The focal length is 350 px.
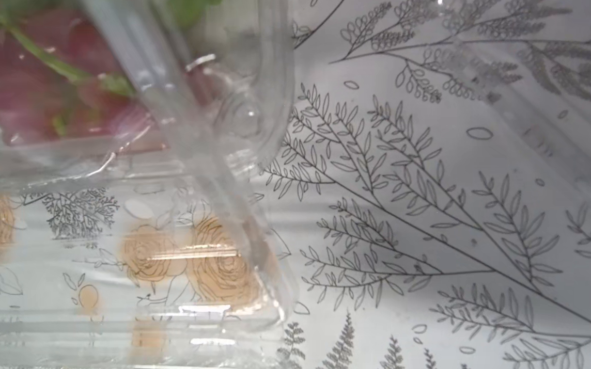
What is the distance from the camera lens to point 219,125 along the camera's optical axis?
0.149m

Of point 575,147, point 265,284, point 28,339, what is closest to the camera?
point 575,147

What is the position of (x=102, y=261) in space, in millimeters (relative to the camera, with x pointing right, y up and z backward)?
(-96, -36, -166)

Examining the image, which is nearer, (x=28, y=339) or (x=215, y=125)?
(x=215, y=125)

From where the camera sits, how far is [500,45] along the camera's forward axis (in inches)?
4.85

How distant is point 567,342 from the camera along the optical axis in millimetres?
118

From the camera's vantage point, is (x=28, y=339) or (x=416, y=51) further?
(x=28, y=339)

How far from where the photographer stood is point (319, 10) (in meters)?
0.138

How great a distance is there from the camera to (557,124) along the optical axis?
119 mm

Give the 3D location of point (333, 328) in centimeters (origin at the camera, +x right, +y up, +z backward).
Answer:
(1.5, -5.4, -13.7)

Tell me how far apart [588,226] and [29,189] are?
244mm

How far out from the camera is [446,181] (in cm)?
12.7

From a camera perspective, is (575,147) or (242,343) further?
(242,343)

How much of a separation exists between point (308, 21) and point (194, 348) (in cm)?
13.9

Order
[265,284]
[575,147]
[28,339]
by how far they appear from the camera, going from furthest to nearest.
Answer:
[28,339]
[265,284]
[575,147]

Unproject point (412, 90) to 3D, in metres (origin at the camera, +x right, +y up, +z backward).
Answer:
(0.042, 0.031, -0.130)

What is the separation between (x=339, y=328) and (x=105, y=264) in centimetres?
11.7

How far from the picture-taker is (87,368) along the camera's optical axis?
0.554ft

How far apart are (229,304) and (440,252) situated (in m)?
0.088

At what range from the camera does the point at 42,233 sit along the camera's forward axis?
0.176 m

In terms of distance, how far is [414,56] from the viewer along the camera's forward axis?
0.426ft

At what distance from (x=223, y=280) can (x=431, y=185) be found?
0.301 feet

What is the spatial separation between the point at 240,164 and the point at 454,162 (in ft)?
0.269
